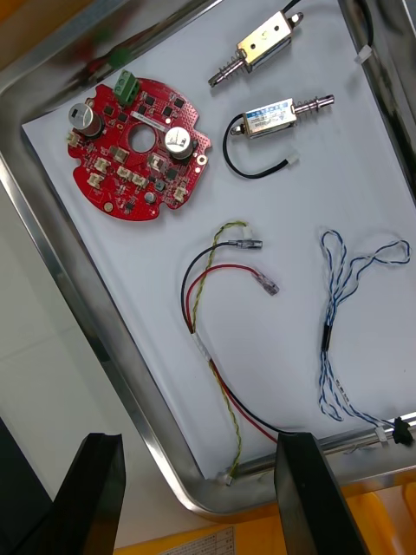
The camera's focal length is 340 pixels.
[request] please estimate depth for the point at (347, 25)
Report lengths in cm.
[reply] Close to 19.4 cm.
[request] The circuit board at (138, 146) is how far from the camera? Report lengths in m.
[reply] The depth is 0.225 m.
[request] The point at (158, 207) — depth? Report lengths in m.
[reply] That's 0.224 m.
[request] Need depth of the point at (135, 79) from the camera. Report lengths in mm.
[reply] It's 213 mm away.
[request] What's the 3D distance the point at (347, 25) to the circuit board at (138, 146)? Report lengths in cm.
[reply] The distance is about 14.2 cm.
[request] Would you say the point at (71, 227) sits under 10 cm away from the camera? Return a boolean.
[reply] false
